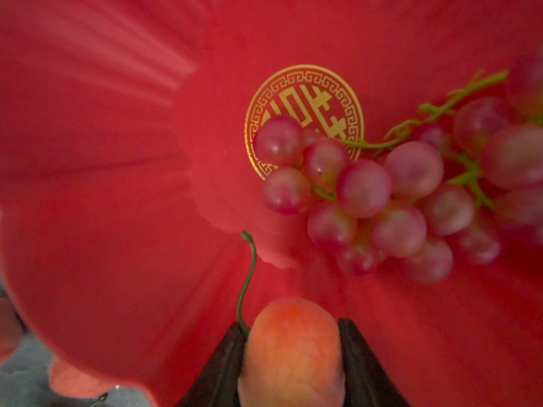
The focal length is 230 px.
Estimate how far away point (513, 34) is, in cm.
8.5
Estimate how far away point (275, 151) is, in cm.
8.5
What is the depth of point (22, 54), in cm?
8.6
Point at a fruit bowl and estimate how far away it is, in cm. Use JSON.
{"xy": [122, 96], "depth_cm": 10.6}
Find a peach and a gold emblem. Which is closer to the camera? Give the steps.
Peach: pixel (292, 370), depth ≈ 6.9 cm
Gold emblem: pixel (305, 92), depth ≈ 11.0 cm
Depths: 6.9 < 11.0
Closer: peach
